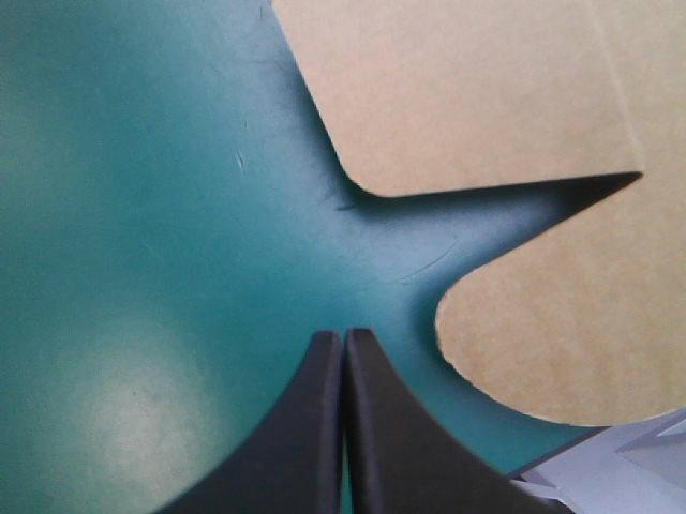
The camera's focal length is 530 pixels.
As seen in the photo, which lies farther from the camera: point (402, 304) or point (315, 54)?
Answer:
Point (402, 304)
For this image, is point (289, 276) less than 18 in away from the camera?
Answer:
Yes
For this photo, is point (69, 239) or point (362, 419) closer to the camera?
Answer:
Point (362, 419)
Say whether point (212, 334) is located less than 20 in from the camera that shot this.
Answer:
Yes
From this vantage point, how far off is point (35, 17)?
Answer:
9.8 in
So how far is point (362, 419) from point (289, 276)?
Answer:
6.0 in
